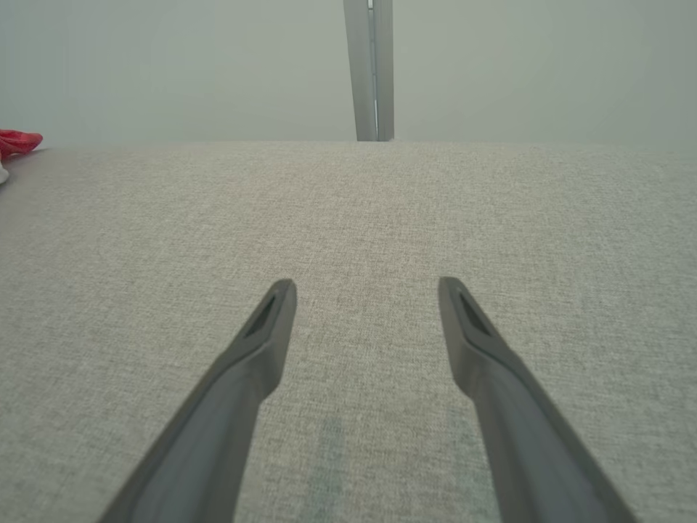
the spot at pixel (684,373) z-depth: 14.2 cm.
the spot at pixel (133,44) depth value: 65.8 cm.
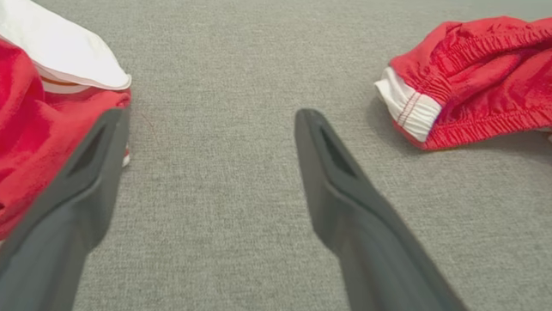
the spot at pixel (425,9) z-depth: 46.6 cm.
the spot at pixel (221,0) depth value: 42.1 cm.
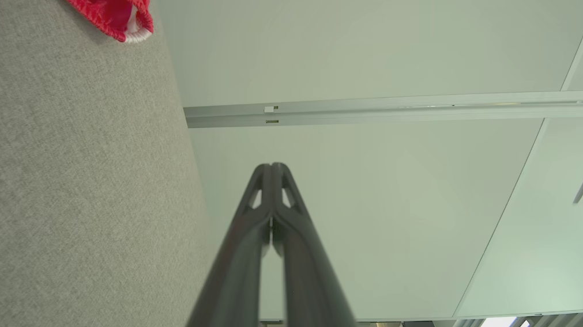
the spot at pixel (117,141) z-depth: 22.7 cm.
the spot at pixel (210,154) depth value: 82.3 cm.
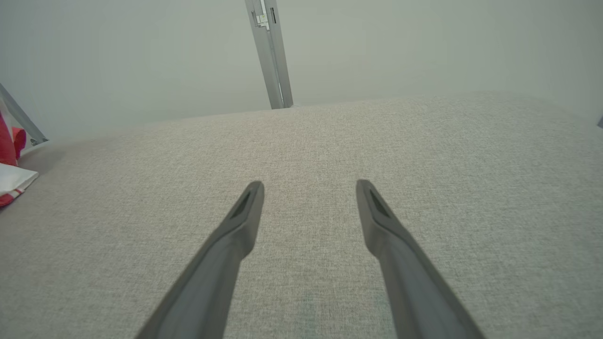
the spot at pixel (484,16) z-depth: 53.8 cm.
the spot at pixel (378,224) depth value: 8.0 cm.
